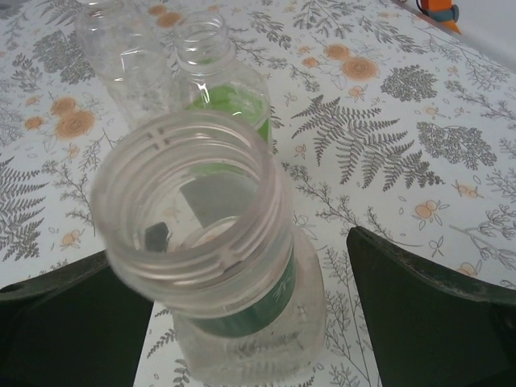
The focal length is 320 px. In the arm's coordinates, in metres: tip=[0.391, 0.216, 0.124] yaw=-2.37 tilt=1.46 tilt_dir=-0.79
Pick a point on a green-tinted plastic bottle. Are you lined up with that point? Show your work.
Green-tinted plastic bottle: at (212, 81)
Going straight down, the gripper lands at: (269, 299)
Offset right in the picture ~ -0.024 m
Offset up in the picture ~ 0.083 m
Picture right, in the arm's axes = (cos(yaw), sin(yaw)) = (cos(-2.37), sin(-2.37)) = (-0.717, -0.697)
Picture up, in the arm's axes = (-sin(yaw), cos(yaw)) = (0.697, -0.717)
Move = offset right * picture right + offset up * picture up = -0.024 * (-0.717, -0.697) + 0.083 * (0.697, -0.717) = (0.075, -0.043) m
Target = tip + move = (0.391, 0.216) + (0.075, -0.043) = (0.466, 0.173) m
Length of the move = sqrt(0.075**2 + (-0.043)**2) = 0.086 m
Lined up (within 0.02 m)? 0.086 >= 0.02, so no
